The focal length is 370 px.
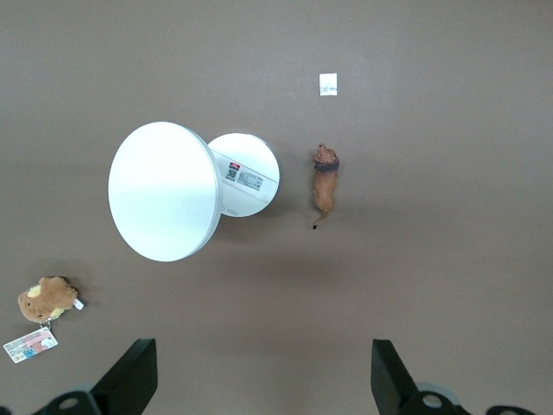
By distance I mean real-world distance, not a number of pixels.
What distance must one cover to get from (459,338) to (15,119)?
2.501ft

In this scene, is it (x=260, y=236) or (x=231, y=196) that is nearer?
(x=231, y=196)

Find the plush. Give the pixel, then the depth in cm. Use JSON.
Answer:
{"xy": [46, 299], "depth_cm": 56.7}

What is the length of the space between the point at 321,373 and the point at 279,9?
0.561 meters

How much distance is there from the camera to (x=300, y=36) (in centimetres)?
50.3

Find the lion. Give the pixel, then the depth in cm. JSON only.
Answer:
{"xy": [323, 186], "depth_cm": 49.8}

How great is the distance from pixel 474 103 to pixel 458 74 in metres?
0.047

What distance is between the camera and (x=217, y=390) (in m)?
0.620

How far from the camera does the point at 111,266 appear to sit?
22.98 inches

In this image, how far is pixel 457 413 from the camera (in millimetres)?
98

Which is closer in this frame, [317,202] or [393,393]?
[393,393]

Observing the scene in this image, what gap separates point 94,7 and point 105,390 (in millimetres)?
552

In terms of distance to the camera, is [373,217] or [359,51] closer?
[359,51]

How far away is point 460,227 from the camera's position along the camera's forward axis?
0.545 metres

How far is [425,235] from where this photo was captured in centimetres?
55.0

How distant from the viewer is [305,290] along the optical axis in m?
0.577

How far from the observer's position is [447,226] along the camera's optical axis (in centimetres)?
54.6

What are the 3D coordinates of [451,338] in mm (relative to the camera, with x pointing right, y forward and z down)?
(286, 581, 213)

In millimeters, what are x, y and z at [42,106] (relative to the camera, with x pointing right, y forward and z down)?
(-339, 539, -147)
